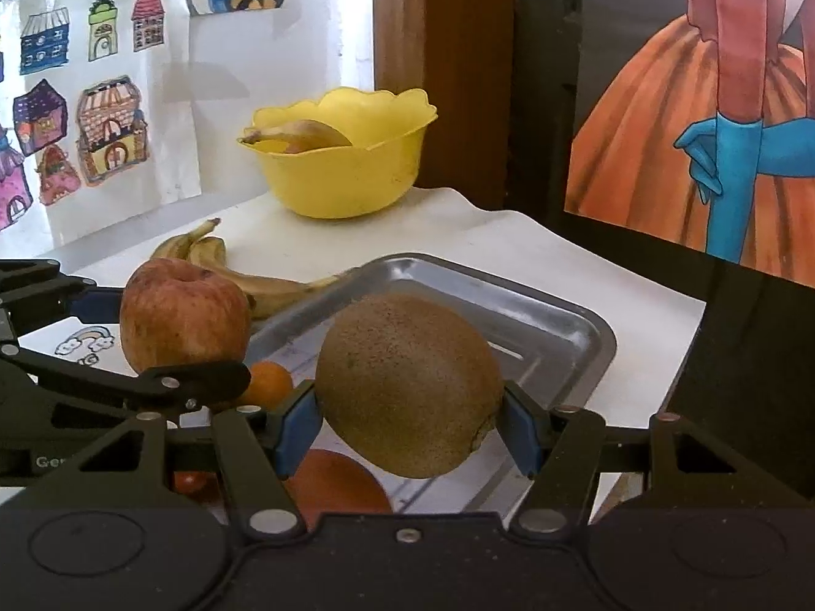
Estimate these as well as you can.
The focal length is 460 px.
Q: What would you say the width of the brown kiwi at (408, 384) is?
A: 5 cm
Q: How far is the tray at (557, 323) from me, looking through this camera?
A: 30 cm
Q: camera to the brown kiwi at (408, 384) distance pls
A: 11 cm
